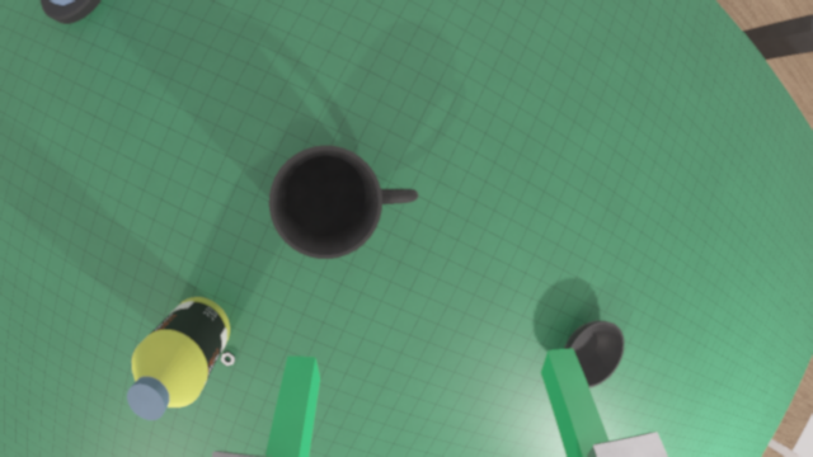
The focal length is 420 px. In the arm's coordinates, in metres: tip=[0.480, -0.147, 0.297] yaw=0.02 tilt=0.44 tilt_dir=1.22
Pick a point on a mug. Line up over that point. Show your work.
Mug: pixel (329, 202)
Where the gripper would land: (355, 229)
Gap right in the image ≈ -0.024 m
Gap up in the image ≈ 0.027 m
Image right, in the arm's axes = (cos(yaw), sin(yaw)) = (cos(0.02), sin(0.02)) = (1.000, 0.020)
Image up, in the arm's axes = (-sin(yaw), cos(yaw)) = (-0.020, 1.000)
Move = gap right × image right + gap up × image up = -0.024 × (1.000, 0.020) + 0.027 × (-0.020, 1.000) = (-0.025, 0.027) m
New position = tip + move = (0.480, -0.147) + (-0.025, 0.027) = (0.455, -0.120) m
Distance to move = √((-0.025)² + 0.027²) = 0.037 m
Lined up before moving (within 0.02 m)? 0.037 ≥ 0.02, so no
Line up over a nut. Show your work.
Nut: pixel (230, 354)
Where the gripper would land: (355, 229)
Gap right in the image ≈ -0.138 m
Gap up in the image ≈ -0.126 m
Image right, in the arm's axes = (cos(yaw), sin(yaw)) = (cos(0.02), sin(0.02)) = (1.000, 0.020)
Image up, in the arm's axes = (-sin(yaw), cos(yaw)) = (-0.020, 1.000)
Move = gap right × image right + gap up × image up = -0.138 × (1.000, 0.020) + (-0.126) × (-0.020, 1.000) = (-0.135, -0.129) m
New position = tip + move = (0.480, -0.147) + (-0.135, -0.129) = (0.345, -0.276) m
Distance to move = √((-0.135)² + (-0.129)²) = 0.187 m
Lined up before moving (within 0.02 m)? 0.187 ≥ 0.02, so no
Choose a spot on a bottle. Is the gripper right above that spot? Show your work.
Bottle: pixel (177, 357)
Where the gripper would land: (355, 229)
Gap right in the image ≈ -0.151 m
Gap up in the image ≈ -0.077 m
Image right, in the arm's axes = (cos(yaw), sin(yaw)) = (cos(0.02), sin(0.02)) = (1.000, 0.020)
Image up, in the arm's axes = (-sin(yaw), cos(yaw)) = (-0.020, 1.000)
Move = gap right × image right + gap up × image up = -0.151 × (1.000, 0.020) + (-0.077) × (-0.020, 1.000) = (-0.149, -0.080) m
New position = tip + move = (0.480, -0.147) + (-0.149, -0.080) = (0.331, -0.227) m
Distance to move = √((-0.149)² + (-0.080)²) = 0.169 m
Lined up (within 0.02 m)? 0.169 ≥ 0.02, so no
